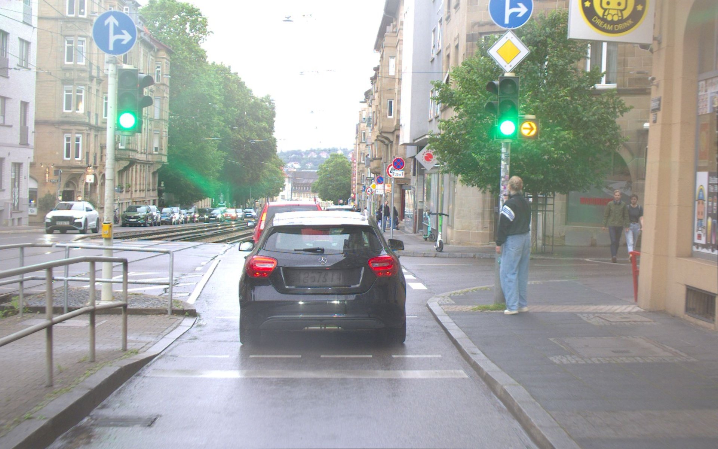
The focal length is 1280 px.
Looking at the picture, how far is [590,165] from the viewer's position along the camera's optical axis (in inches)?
1396

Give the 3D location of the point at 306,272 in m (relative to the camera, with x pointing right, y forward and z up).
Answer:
(-0.51, 12.89, -0.53)

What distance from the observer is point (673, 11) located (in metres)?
16.0

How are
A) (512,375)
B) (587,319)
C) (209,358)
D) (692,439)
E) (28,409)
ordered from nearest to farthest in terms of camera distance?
(692,439) → (28,409) → (512,375) → (209,358) → (587,319)

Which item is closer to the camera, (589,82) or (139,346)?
(139,346)

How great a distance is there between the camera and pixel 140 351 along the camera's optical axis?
41.8ft

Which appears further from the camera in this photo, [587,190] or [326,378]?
[587,190]

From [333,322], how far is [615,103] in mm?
24819

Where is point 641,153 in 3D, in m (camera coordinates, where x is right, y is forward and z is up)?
(8.83, 39.74, 2.04)

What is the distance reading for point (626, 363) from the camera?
11347 mm

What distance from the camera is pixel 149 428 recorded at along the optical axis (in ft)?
28.7

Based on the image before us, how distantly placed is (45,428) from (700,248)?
31.9 ft

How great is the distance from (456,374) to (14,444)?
508cm

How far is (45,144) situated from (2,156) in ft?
31.0

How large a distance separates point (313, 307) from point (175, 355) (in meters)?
1.47

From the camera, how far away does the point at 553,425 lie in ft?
27.2

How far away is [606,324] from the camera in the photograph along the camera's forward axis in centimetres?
1466

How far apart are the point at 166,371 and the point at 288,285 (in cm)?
180

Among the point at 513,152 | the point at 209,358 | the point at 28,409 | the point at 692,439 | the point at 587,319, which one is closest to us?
the point at 692,439

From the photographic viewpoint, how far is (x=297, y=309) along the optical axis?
12.8m

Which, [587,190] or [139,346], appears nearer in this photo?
[139,346]

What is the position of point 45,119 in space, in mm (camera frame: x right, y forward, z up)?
(-18941, 77935, 6049)

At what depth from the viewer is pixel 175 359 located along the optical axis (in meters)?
12.6
